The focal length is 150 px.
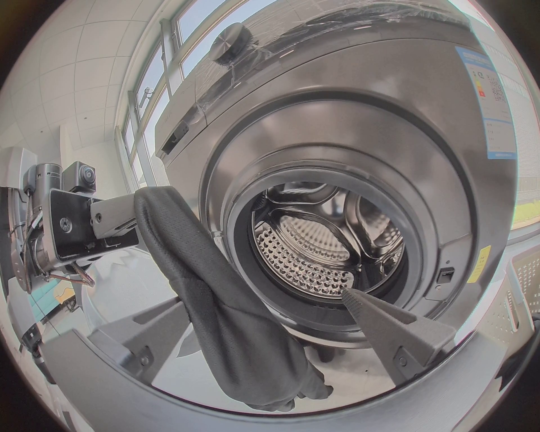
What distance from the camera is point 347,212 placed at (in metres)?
0.403

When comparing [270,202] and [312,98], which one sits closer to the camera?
[312,98]

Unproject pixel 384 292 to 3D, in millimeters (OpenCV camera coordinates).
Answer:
(205, 138, 203)

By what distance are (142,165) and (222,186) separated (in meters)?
2.797

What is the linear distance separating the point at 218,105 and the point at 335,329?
0.428 metres

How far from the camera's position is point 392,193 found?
4.36 inches

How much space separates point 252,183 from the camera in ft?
0.620

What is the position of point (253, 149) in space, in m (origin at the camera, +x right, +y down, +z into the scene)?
(-0.022, -0.084, 0.173)

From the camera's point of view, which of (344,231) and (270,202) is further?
(270,202)

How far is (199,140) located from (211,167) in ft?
0.152

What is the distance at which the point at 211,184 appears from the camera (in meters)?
0.238

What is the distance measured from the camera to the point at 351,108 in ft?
0.328

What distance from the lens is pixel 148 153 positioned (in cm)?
185.2

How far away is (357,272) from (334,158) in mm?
497

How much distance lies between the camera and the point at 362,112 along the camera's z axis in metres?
0.097

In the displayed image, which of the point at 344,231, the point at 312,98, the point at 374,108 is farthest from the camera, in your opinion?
the point at 344,231

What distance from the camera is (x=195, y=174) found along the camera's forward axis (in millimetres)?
236
